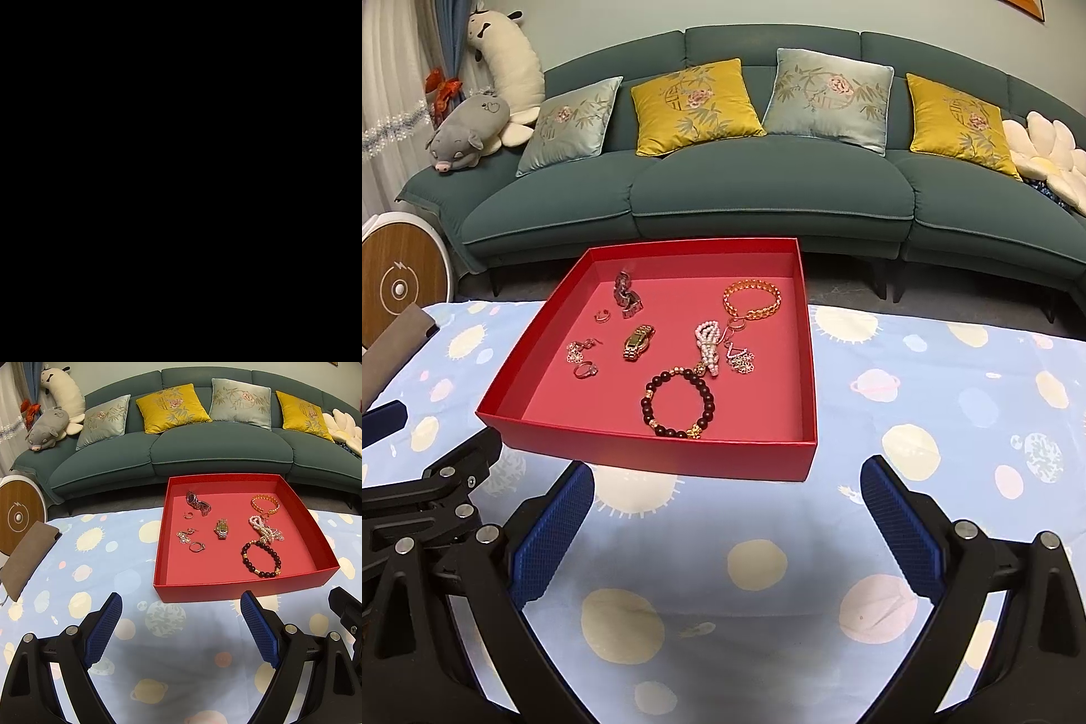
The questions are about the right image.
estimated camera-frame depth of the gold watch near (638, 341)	29.5 cm
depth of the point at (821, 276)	102.5 cm
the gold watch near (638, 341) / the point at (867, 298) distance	83.2 cm
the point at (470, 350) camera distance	33.1 cm
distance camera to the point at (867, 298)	93.8 cm
